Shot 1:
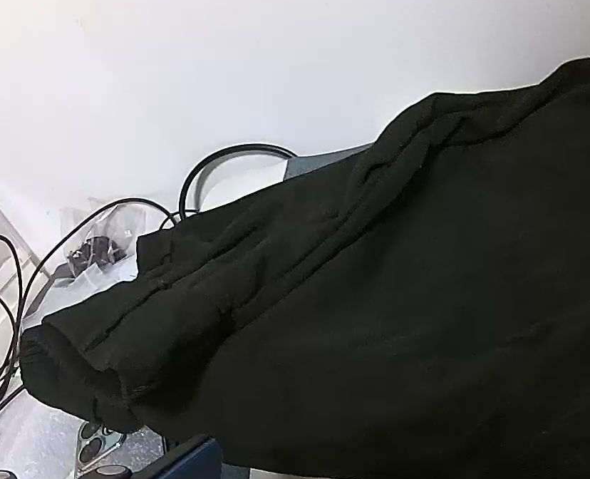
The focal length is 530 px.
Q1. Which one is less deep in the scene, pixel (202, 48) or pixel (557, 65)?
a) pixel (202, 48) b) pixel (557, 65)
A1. b) pixel (557, 65)

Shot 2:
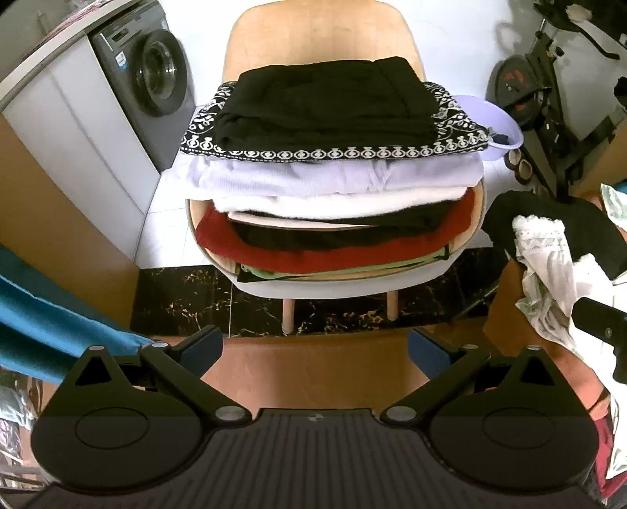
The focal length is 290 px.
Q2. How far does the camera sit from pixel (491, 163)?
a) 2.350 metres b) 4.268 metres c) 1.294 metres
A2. c) 1.294 metres

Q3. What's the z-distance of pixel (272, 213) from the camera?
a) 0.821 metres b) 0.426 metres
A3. b) 0.426 metres

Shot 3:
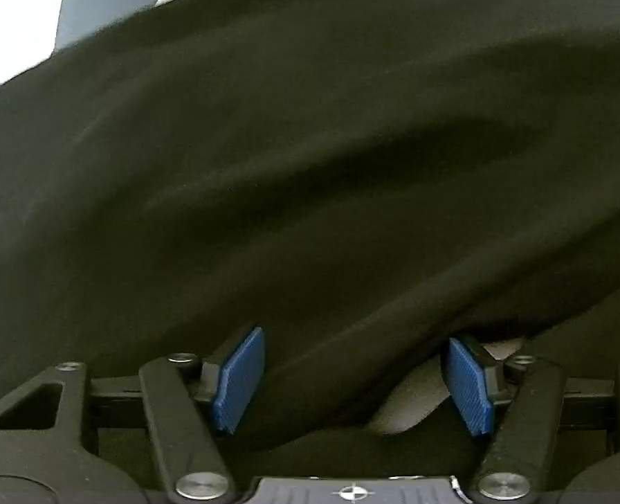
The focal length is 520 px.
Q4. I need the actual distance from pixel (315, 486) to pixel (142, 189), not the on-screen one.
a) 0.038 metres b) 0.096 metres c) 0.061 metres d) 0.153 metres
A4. d) 0.153 metres

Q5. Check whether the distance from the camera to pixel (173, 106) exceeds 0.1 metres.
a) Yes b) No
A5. a) Yes

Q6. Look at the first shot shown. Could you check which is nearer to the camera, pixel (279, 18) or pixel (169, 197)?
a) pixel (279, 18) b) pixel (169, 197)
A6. a) pixel (279, 18)

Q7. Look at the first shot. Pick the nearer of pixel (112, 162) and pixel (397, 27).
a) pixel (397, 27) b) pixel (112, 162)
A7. a) pixel (397, 27)

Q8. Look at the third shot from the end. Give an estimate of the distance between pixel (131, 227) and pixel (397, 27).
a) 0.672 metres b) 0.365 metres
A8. b) 0.365 metres

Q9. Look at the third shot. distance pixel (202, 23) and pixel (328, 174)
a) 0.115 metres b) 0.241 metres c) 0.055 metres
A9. a) 0.115 metres

